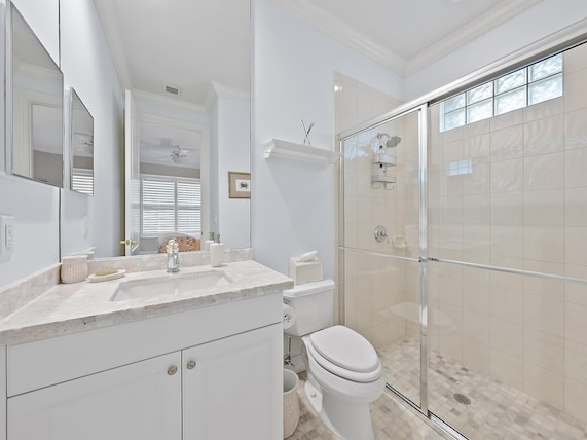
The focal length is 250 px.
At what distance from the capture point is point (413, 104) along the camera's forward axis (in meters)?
1.52

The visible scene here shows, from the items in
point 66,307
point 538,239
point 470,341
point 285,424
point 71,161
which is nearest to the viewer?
point 66,307

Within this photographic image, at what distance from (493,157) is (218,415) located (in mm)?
2169

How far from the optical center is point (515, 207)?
62.2 inches

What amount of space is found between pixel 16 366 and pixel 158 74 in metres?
1.32

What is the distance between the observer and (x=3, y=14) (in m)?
0.68

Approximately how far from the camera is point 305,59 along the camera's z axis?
1821 millimetres

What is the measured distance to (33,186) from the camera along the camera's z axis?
2.70 ft

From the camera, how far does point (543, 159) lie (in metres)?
1.45

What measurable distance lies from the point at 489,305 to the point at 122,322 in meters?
2.20

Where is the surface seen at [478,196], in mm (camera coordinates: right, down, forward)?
(1325, -166, 1715)

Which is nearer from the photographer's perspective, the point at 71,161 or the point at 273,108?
the point at 71,161

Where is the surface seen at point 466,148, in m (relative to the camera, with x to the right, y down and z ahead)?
(1.28, -0.53, 1.77)

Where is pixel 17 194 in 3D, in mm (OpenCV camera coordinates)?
(-817, -75, 751)

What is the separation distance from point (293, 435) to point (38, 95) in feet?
5.94

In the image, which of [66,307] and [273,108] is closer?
[66,307]

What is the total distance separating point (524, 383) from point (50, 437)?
93.5 inches

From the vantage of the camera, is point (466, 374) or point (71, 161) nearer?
point (71, 161)

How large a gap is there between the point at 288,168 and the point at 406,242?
989 millimetres

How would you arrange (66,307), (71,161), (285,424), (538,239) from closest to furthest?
(66,307), (71,161), (285,424), (538,239)

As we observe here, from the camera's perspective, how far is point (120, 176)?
1.25m

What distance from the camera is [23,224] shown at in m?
0.77

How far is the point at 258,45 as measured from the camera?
161cm
